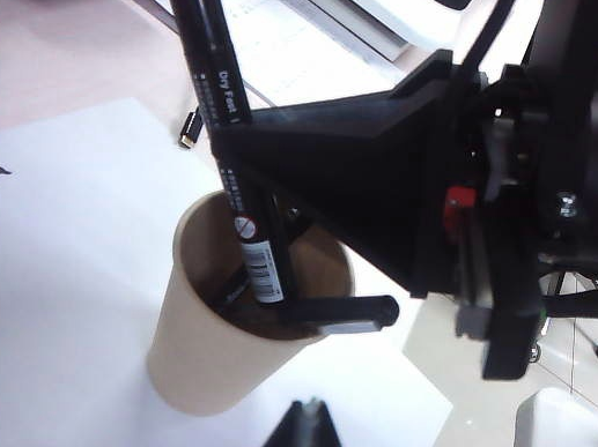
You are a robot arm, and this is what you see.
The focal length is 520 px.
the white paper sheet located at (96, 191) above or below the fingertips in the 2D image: Above.
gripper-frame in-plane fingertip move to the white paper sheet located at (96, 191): Left 0.144 metres and down 0.057 metres.
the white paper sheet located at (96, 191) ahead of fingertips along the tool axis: 0.202 metres.
